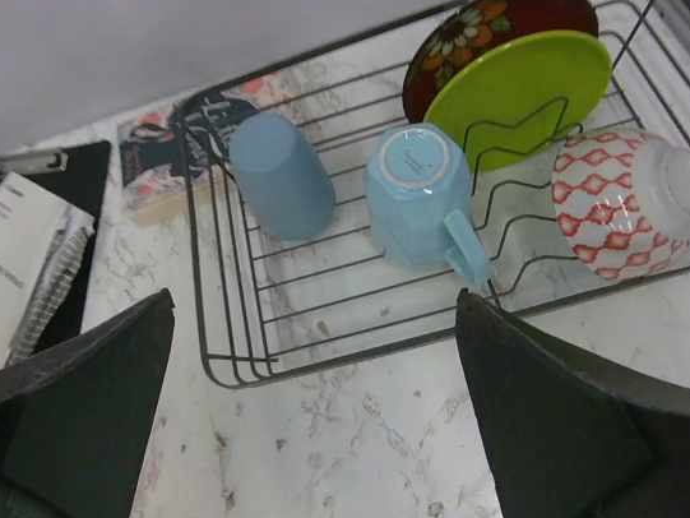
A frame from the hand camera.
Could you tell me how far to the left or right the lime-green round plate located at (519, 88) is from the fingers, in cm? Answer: 15.3cm to the right, more or less.
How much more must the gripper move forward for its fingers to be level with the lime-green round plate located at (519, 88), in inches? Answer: About 9.4in along the axis.
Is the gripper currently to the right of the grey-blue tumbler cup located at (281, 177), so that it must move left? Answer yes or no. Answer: yes
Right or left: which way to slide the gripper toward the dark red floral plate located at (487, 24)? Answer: Right, no doubt.
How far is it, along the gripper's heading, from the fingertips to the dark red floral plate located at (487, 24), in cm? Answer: Approximately 26.0cm.
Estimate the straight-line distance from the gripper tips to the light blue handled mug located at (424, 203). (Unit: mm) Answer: I'd put it at 196mm.
